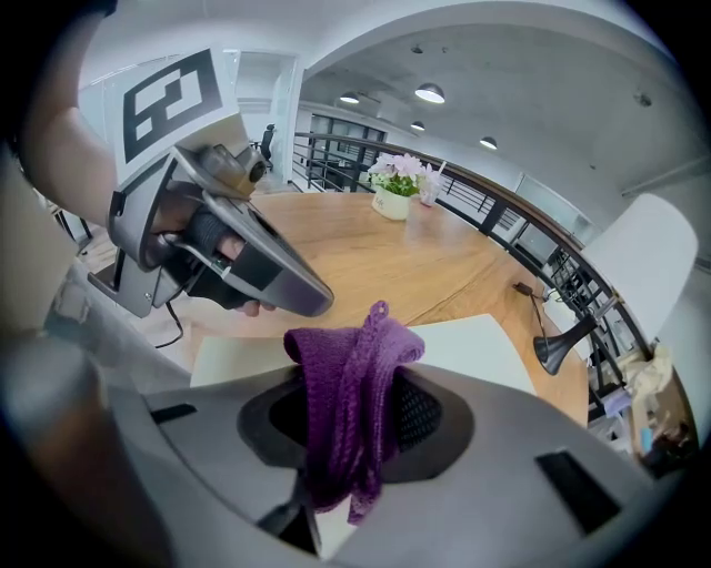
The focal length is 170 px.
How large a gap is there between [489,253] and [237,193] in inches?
27.86

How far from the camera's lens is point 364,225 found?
428 mm

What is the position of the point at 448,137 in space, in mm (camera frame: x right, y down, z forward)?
(2866, -4528, 3966)

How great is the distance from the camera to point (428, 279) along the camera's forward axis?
1.056 feet

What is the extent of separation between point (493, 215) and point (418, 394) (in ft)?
3.239

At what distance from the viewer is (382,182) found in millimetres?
440

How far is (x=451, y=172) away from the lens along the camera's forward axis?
711 mm

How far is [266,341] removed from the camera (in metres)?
0.120

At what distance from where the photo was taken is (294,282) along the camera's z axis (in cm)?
9.9

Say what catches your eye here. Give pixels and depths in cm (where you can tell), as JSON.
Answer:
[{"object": "board", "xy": [468, 340], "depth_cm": 16.0}, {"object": "black desk lamp", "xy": [567, 344]}, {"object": "cloth", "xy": [349, 388], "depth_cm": 8.3}]

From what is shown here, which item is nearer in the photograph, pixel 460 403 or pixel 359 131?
pixel 460 403

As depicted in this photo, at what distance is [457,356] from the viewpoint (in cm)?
14.4

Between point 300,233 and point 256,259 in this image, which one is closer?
point 256,259

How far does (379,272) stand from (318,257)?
11.4cm

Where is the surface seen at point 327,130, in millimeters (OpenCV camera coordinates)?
(-997, -4859, 4338)

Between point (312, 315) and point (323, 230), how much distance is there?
0.939 ft

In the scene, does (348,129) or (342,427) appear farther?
(348,129)

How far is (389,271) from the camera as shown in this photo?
312 millimetres
